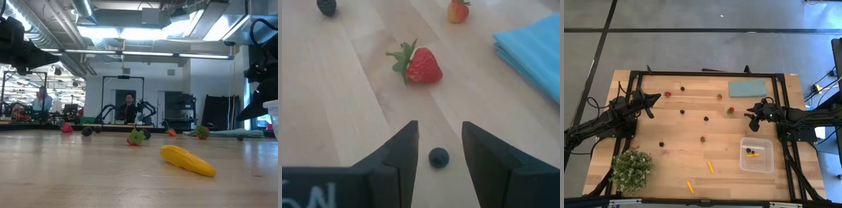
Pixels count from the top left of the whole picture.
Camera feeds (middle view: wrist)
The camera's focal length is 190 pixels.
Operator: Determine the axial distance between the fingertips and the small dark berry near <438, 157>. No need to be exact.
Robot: 2 centimeters
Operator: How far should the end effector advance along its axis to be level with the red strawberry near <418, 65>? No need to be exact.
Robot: 7 centimeters
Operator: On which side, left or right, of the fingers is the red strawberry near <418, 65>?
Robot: Left
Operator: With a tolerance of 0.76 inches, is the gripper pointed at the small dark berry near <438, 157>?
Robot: Nope
